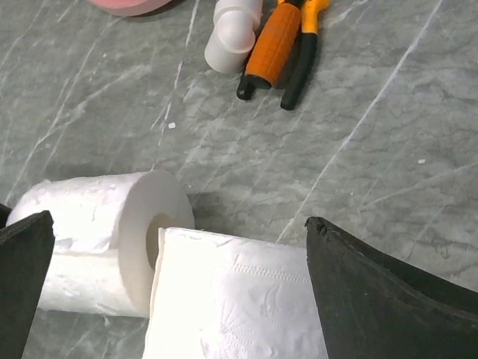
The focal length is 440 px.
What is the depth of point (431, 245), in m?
0.267
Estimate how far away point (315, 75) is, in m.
0.333
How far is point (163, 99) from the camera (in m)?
0.402
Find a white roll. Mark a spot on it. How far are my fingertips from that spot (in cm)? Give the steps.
Where the fingertips would meet: at (176, 224), depth ≈ 14.9 cm
White roll: at (112, 209), depth ≈ 27.1 cm
Forward = object depth - fingertip depth = 27.1 - 14.9 = 12.2 cm
Right of the fingertips ≈ -4.4 cm
Down from the fingertips ≈ 0.6 cm
Straight-line distance = sqrt(forward^2 + right^2 + down^2) = sqrt(12.2^2 + (-4.4)^2 + 0.6^2) = 13.0 cm
